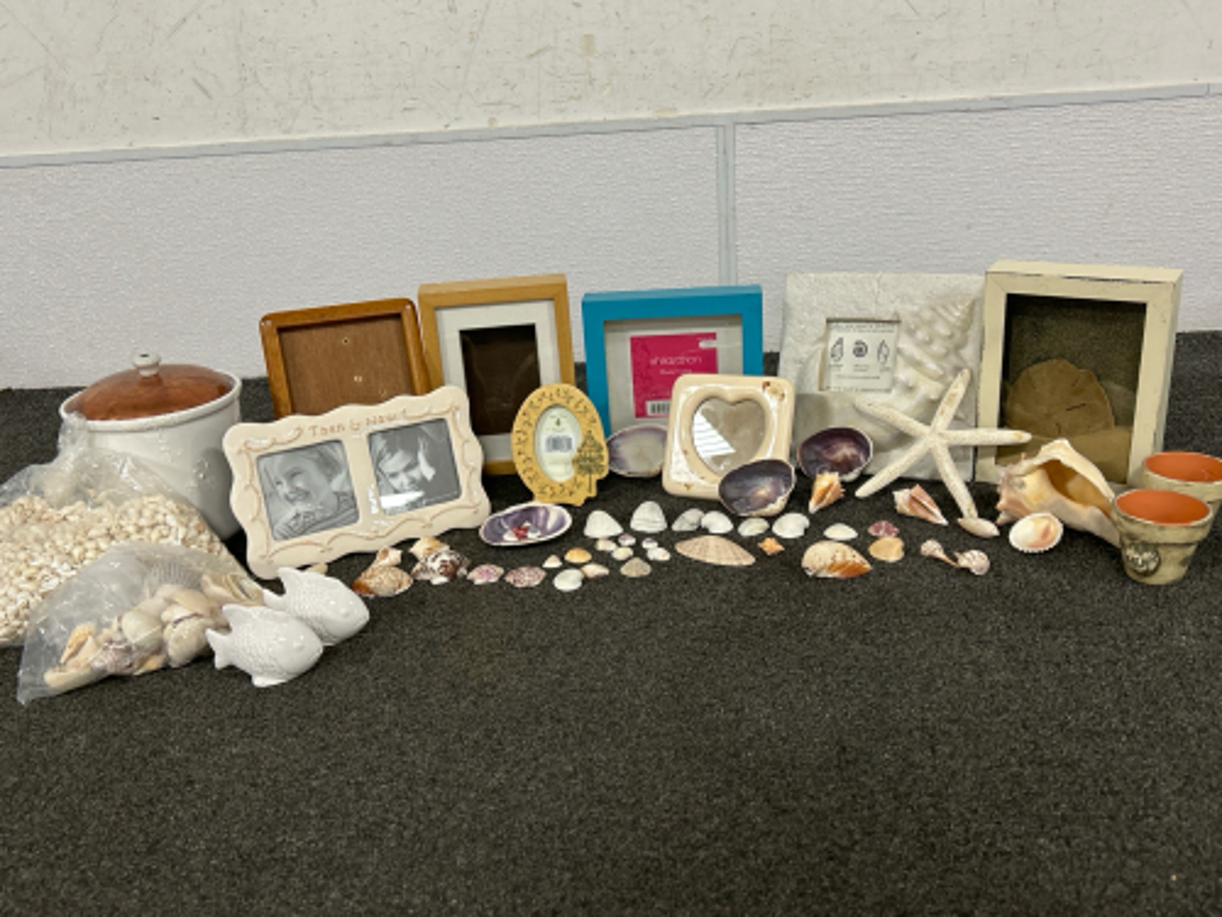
Confirm or deny: the picture frame glass at (1074,375) is wider than 0.1 meters. Answer yes or no.
Answer: yes
I need the width of the white starfish at (934,443). (in m) Reply in plain English.
Answer: Looks like 0.17 meters.
If you measured the brass tone jar lid at (150,390) with a tape, what would you get along its longest side (m)? Reply in plain English.
Answer: 0.16 meters or so.
